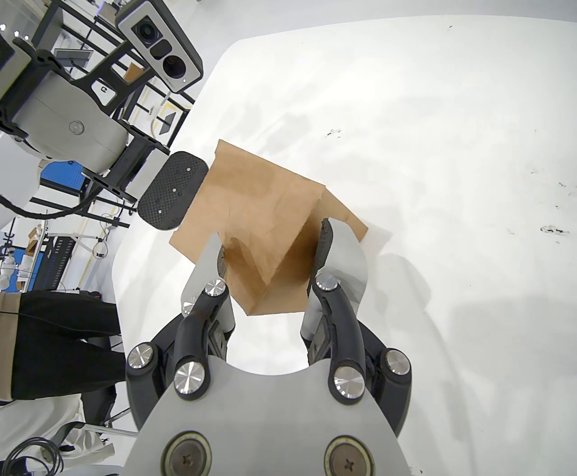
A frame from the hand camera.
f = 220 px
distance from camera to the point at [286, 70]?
Approx. 279 mm.
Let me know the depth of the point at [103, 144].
Approx. 145 mm.
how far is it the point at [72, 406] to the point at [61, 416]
Approx. 69 mm.
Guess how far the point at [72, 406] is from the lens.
Approx. 1041 mm.
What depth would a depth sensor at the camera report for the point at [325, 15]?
Approx. 1158 mm.
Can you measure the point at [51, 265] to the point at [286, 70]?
Approx. 2937 mm.
